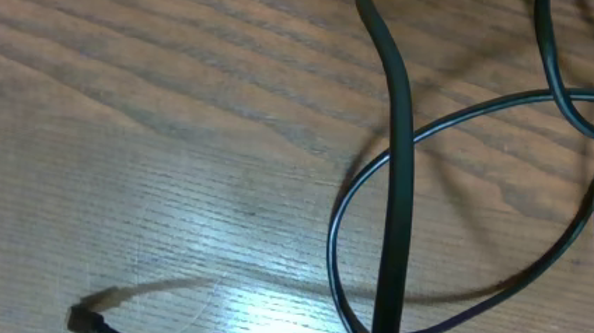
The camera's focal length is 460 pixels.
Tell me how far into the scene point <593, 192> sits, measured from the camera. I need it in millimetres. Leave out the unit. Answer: 209
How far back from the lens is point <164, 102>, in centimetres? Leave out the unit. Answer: 20.8
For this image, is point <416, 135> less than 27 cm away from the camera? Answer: yep
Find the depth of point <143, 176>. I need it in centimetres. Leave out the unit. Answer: 21.4
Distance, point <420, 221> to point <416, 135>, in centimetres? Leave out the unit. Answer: 4.2
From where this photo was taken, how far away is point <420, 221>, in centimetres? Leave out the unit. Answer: 21.4
